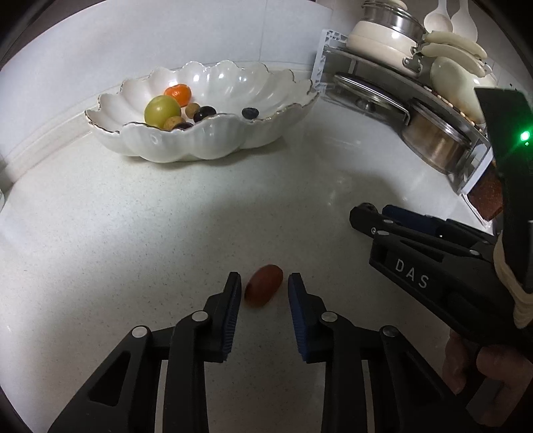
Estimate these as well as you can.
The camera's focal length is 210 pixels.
1. Which would the camera see as farther away: the scalloped white bowl or the reddish-brown oval fruit at <267, 278>?
The scalloped white bowl.
2. what is distance between the scalloped white bowl at <225, 86> and the green round fruit at <162, 107>
Measure in mm.
151 millimeters.
3. What is the true length of the reddish-brown oval fruit at <267, 278>, not its size in pixels? Measure in mm.
29 millimeters.
